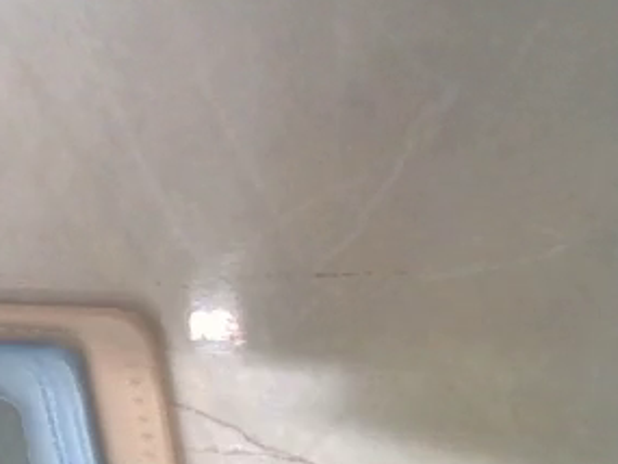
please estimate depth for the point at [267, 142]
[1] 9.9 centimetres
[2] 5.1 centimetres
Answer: [1]
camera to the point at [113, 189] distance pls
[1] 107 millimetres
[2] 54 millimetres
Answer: [1]
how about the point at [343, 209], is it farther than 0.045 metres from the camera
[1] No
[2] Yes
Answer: [2]
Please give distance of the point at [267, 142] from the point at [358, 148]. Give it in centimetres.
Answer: 1.0 centimetres
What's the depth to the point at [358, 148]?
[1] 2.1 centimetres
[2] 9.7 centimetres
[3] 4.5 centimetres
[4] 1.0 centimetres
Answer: [2]
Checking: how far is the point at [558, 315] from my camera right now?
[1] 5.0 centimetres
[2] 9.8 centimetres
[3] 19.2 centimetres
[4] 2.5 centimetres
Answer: [2]
